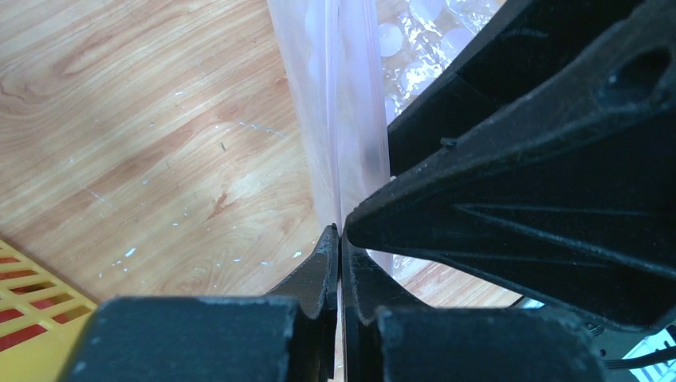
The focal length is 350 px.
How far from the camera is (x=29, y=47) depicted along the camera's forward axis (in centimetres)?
26.4

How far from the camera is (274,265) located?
10.58 inches

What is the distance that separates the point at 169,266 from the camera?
26.1 cm

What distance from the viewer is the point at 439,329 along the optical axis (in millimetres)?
33

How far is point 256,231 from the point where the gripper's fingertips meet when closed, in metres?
0.138

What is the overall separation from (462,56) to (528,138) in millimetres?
50

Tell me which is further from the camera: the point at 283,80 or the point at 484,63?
the point at 283,80

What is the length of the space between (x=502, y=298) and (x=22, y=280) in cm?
33.9

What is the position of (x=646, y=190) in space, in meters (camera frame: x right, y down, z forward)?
(0.060, -0.001, 0.068)

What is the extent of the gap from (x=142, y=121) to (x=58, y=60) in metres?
0.080

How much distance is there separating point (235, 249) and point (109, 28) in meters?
0.204

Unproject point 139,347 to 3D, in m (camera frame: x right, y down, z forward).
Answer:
(-0.019, 0.014, 0.031)

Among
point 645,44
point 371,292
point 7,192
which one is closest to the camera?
point 645,44

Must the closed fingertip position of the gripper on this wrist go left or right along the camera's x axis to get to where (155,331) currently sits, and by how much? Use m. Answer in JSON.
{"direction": "left", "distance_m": 0.017}

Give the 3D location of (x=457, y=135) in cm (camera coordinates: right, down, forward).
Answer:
(3.7, -1.9, 11.3)

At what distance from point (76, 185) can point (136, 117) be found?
6.8cm

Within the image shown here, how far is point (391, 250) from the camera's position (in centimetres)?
10.7

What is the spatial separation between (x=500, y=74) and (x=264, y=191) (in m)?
0.209

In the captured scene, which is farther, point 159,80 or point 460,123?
point 159,80

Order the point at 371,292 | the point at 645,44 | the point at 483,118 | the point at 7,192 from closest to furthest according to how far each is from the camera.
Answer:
the point at 645,44
the point at 371,292
the point at 483,118
the point at 7,192

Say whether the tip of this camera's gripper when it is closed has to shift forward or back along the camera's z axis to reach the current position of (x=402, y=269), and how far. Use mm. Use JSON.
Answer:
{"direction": "forward", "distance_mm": 129}

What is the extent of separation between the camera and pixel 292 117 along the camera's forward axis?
281mm

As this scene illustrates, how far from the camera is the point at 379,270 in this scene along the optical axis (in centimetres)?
9.7

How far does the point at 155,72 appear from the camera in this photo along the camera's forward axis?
273mm

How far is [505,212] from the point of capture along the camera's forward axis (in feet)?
0.269

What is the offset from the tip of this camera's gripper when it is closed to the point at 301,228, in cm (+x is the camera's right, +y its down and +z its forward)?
(-3.2, 0.9, 12.4)
